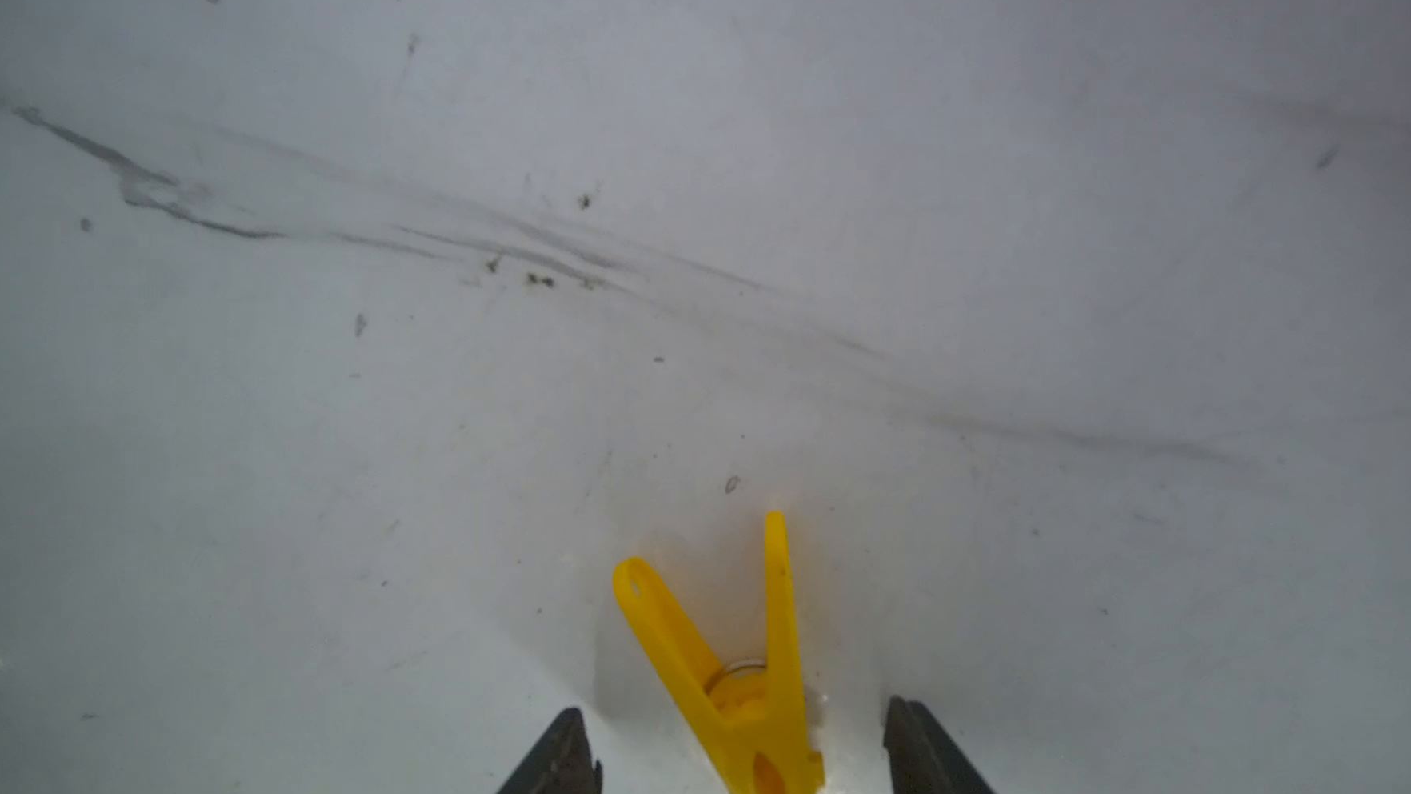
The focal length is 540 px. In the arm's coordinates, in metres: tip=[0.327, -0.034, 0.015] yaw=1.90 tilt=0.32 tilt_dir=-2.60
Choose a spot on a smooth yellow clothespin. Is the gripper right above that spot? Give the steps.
Smooth yellow clothespin: pixel (740, 704)
Where the gripper would land: (722, 725)
Offset right in the picture ≈ 0.004 m
Offset up in the picture ≈ 0.005 m
Picture right, in the arm's axes = (cos(yaw), sin(yaw)) = (cos(1.90), sin(1.90)) = (-0.323, 0.946)
Picture up, in the arm's axes = (-sin(yaw), cos(yaw)) = (-0.946, -0.323)
Move = offset right * picture right + offset up * picture up = 0.004 * (-0.323, 0.946) + 0.005 * (-0.946, -0.323) = (-0.006, 0.002) m
Goal = tip + move = (0.327, -0.034) + (-0.006, 0.002) = (0.321, -0.032) m
Distance to move = sqrt((-0.006)^2 + 0.002^2) = 0.006 m
Lined up (within 0.02 m)? 0.006 < 0.02, so yes
